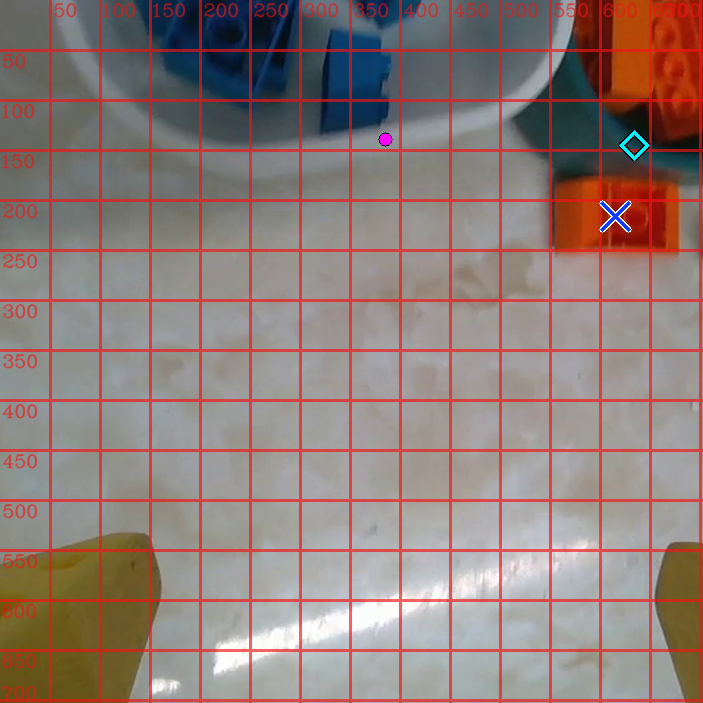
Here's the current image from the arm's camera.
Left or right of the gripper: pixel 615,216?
right
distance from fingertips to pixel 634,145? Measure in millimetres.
179
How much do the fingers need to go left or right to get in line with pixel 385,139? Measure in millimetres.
8 left
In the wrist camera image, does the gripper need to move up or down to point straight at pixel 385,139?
up
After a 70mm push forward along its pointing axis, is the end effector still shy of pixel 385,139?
yes
